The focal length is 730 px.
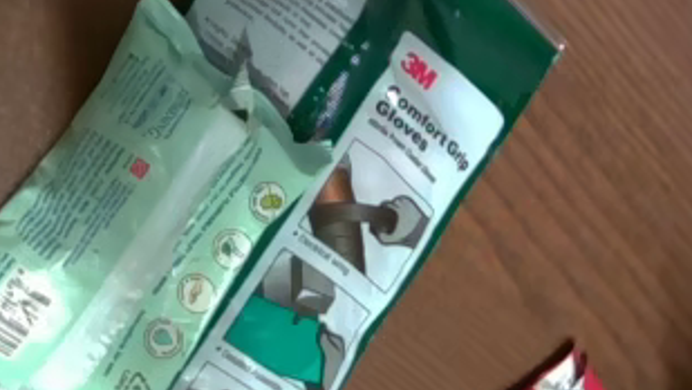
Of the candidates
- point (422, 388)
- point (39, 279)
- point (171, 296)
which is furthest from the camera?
point (422, 388)

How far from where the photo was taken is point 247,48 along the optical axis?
0.818ft

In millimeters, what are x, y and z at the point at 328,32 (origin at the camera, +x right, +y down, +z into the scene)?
(-7, -58, 262)

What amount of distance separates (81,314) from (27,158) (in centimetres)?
5.8

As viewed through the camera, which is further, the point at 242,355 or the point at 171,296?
the point at 242,355

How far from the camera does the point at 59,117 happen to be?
233 millimetres

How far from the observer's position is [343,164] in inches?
10.44

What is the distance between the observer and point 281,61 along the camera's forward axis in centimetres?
25.5

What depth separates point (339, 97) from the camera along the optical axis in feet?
0.866

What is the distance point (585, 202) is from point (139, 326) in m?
0.210

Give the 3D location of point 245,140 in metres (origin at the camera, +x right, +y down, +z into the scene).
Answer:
(-0.032, -0.017, 0.226)

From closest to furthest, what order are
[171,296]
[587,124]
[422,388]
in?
1. [171,296]
2. [422,388]
3. [587,124]

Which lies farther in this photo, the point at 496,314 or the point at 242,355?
the point at 496,314

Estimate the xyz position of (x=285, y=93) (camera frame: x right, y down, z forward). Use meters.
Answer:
(-0.022, -0.036, 0.256)

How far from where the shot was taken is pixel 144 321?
224 mm

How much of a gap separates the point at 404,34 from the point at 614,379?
0.641ft

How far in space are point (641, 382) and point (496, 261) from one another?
0.349 feet

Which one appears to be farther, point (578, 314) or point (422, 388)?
point (578, 314)

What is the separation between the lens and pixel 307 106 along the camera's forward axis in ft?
0.851

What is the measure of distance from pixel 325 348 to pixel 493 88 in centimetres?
12.3

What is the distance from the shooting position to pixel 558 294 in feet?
1.109

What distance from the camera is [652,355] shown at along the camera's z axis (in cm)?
36.8

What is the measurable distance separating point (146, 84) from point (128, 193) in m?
0.034
